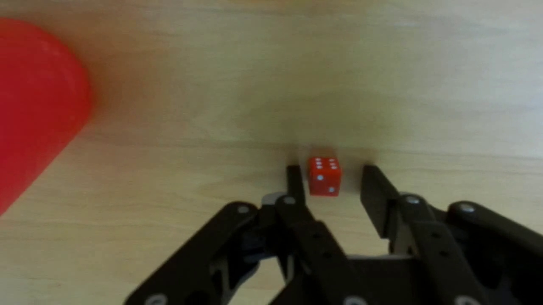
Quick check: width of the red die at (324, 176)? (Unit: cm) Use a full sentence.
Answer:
The width of the red die at (324, 176) is 1.6 cm.
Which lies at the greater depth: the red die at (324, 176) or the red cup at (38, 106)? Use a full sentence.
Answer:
In this photo, of the red die at (324, 176) and the red cup at (38, 106), the more distant one is the red die.
